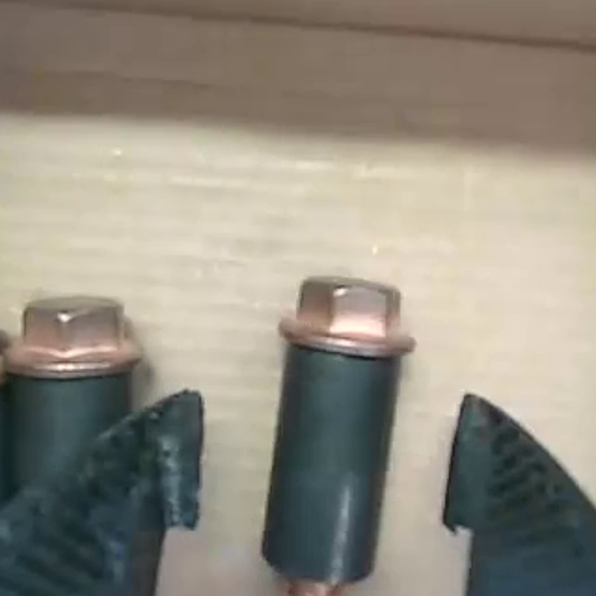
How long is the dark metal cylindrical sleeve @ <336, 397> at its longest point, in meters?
0.03 meters
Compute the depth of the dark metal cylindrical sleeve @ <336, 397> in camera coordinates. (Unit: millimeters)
124 millimeters
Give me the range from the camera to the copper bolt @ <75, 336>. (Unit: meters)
0.12 meters
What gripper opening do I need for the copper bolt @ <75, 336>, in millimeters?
16 millimeters
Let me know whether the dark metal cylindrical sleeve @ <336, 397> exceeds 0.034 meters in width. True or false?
false
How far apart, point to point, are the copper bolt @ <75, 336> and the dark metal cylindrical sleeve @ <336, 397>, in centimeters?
4 centimeters
